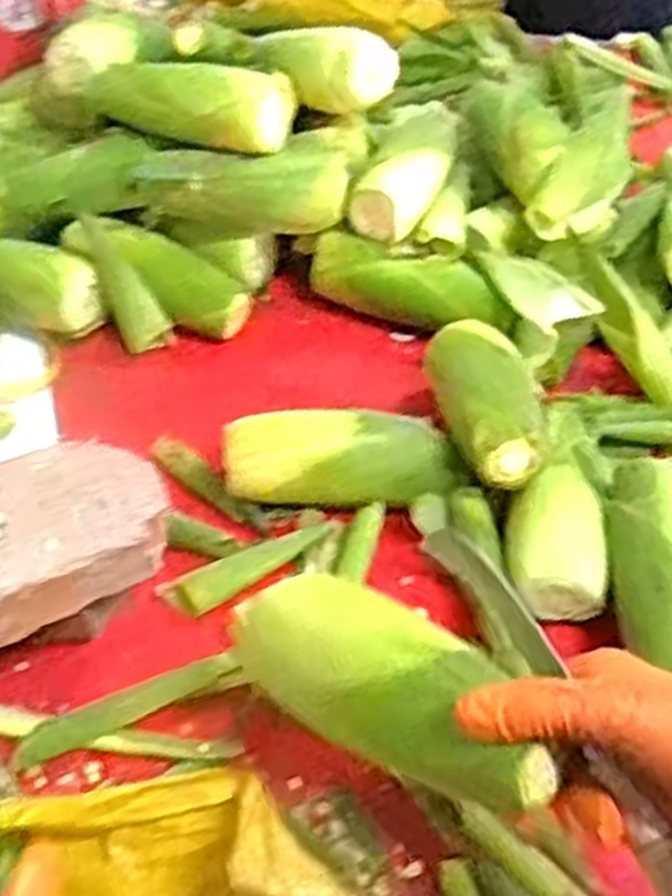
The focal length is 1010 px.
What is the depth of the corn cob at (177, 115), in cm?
90.7
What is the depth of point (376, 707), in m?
0.473
